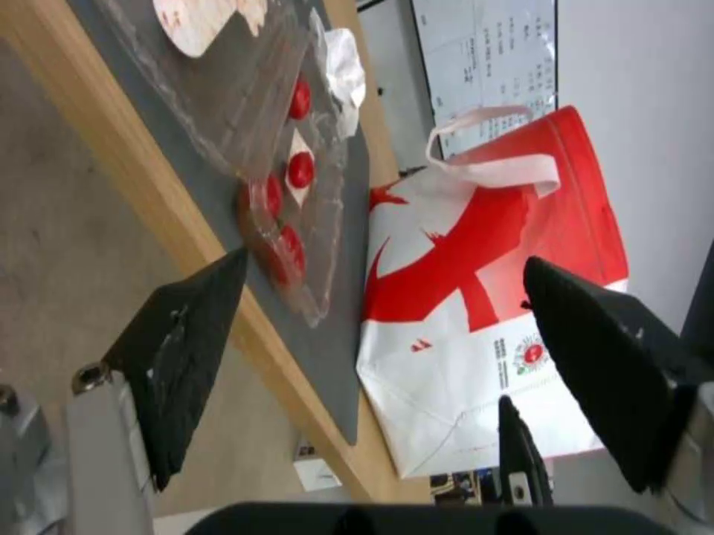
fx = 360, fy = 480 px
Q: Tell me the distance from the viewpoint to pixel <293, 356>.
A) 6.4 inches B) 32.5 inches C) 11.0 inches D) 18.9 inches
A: C
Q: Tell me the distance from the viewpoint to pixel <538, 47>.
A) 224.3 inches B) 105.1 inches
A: B
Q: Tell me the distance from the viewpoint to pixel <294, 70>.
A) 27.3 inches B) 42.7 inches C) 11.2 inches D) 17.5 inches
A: C
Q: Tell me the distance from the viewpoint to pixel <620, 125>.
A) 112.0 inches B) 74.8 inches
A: A
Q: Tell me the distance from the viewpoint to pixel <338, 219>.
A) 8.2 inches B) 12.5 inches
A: B
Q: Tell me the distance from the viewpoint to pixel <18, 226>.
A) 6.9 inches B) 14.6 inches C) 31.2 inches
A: C
